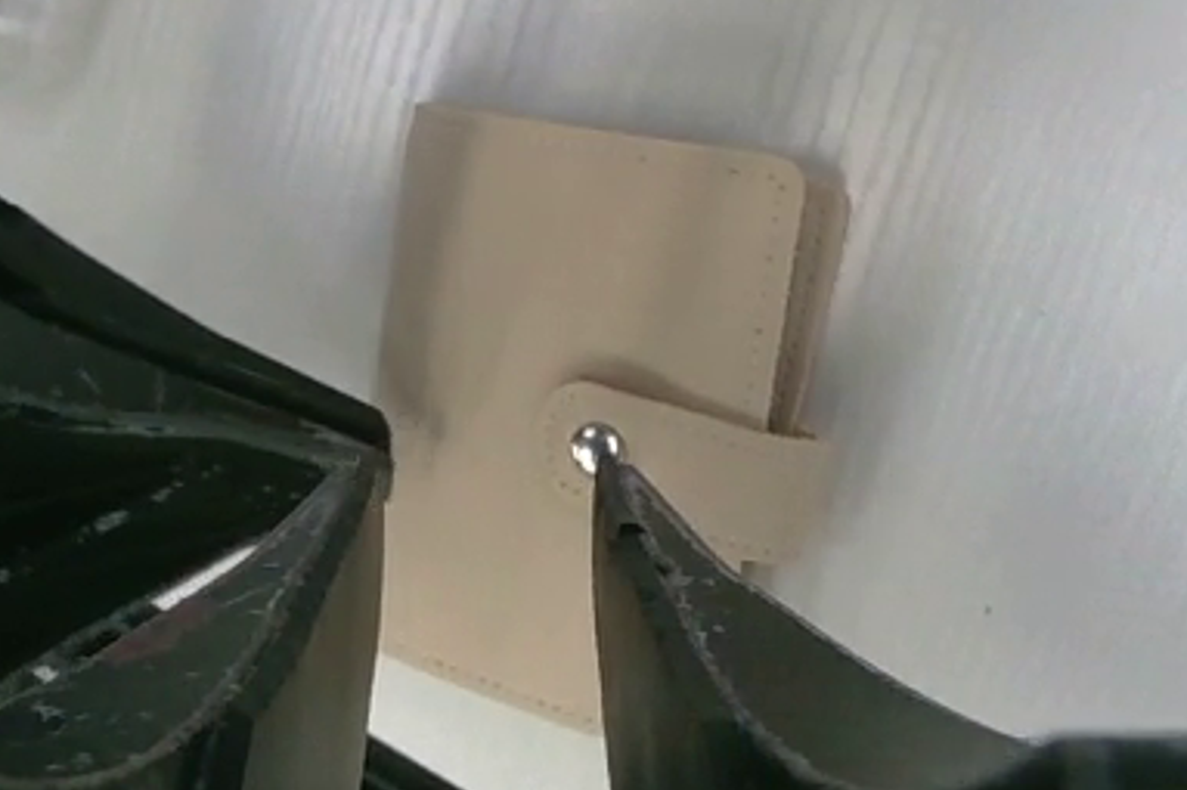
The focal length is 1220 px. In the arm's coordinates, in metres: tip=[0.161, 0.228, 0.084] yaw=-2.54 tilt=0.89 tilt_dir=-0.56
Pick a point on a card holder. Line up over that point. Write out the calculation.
Card holder: at (636, 283)
Spot straight below the gripper: (638, 423)
Error right in the image ~ -0.001 m
Error up in the image ~ 0.022 m
Image right, in the arm's axes = (cos(yaw), sin(yaw)) = (cos(-2.54), sin(-2.54)) = (-0.824, -0.566)
Image up, in the arm's axes = (-sin(yaw), cos(yaw)) = (0.566, -0.824)
Move = error right * image right + error up * image up = -0.001 * (-0.824, -0.566) + 0.022 * (0.566, -0.824) = (0.013, -0.018) m
Target = tip + move = (0.161, 0.228) + (0.013, -0.018) = (0.174, 0.210) m
Distance to move = sqrt(0.013**2 + (-0.018)**2) = 0.022 m
Lined up already (within 0.02 m)? 0.022 >= 0.02, so no
